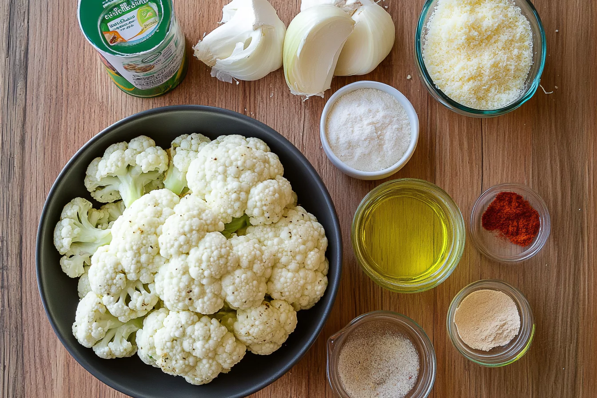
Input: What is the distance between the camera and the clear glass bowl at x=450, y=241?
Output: 51.3 centimeters
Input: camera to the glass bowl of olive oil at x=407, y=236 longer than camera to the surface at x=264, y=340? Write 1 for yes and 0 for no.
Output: 1
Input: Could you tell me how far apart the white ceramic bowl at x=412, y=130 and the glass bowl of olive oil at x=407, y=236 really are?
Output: 8.6 centimeters
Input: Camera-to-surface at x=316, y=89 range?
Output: 50.5 centimeters
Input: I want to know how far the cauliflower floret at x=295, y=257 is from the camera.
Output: 44.3 centimeters
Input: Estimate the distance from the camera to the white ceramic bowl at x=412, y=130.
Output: 50.2 centimeters
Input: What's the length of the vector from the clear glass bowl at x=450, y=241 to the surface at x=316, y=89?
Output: 16.5 centimeters
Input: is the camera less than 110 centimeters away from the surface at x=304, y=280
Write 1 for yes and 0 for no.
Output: 1
